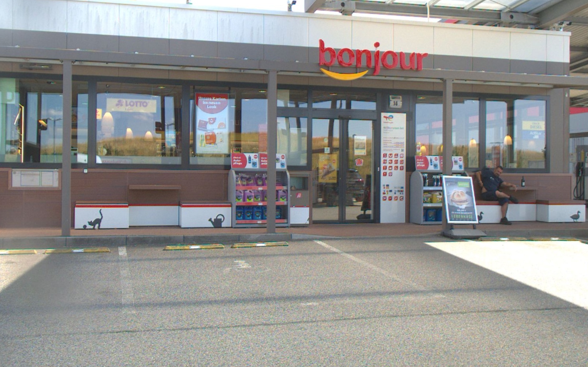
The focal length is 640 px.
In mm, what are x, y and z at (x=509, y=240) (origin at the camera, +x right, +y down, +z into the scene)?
(4041, 1013, 12187)

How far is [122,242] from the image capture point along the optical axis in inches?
432

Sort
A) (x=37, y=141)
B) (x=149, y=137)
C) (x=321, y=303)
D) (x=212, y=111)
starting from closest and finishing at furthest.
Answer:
(x=321, y=303) → (x=212, y=111) → (x=37, y=141) → (x=149, y=137)

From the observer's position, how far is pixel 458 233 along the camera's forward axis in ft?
40.2

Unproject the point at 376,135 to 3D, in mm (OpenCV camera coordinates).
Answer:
(1849, -1037, 14368)

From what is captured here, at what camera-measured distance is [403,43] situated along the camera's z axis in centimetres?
1437

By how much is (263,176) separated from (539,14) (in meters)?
7.83

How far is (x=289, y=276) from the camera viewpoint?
27.5ft

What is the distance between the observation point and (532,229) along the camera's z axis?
13.3 m

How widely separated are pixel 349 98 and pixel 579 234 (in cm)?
661

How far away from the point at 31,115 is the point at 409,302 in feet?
40.9

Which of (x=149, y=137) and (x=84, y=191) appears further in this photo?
(x=149, y=137)

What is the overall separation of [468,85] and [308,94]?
13.2 ft

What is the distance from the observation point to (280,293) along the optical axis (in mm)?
7411

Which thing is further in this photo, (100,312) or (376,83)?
(376,83)

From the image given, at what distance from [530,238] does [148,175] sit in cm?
760

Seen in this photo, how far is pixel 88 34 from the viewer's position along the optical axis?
12417mm

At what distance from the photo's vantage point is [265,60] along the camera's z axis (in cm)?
1350

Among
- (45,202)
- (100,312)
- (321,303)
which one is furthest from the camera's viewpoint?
(45,202)

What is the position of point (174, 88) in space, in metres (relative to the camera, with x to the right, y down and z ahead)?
(-2.89, -2.19, 15.28)

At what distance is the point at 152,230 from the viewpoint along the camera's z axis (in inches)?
475

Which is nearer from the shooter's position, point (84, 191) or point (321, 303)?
point (321, 303)

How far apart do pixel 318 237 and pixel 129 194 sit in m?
3.88
